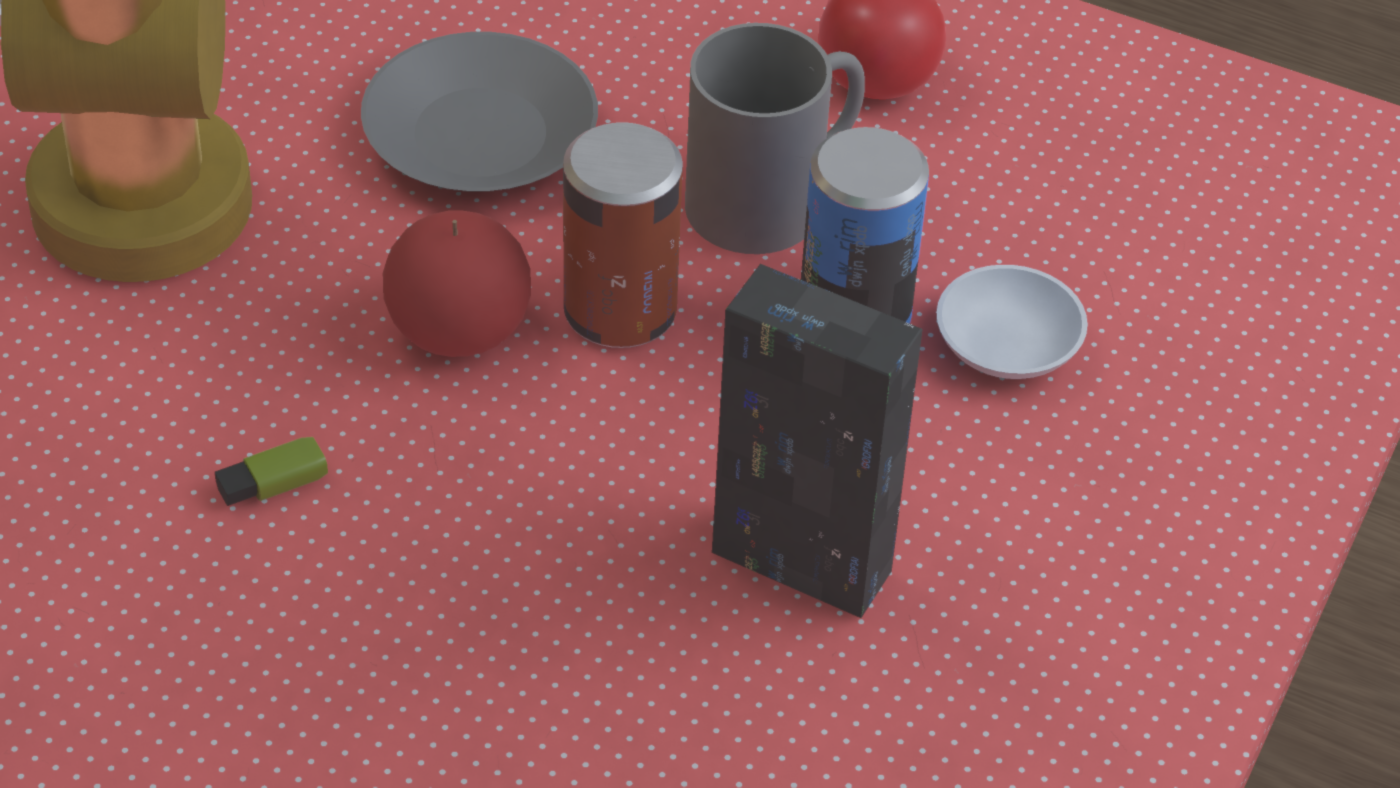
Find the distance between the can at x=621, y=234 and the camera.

5.4 ft

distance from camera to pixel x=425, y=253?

5.5 ft

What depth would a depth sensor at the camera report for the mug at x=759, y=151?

5.6 ft

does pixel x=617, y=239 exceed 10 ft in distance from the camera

No

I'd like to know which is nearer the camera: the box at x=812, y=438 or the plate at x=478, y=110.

The box

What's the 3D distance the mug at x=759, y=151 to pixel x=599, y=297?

0.4 ft

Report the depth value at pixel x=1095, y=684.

5.1 ft

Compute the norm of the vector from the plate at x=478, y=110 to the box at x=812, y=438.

1.4 ft

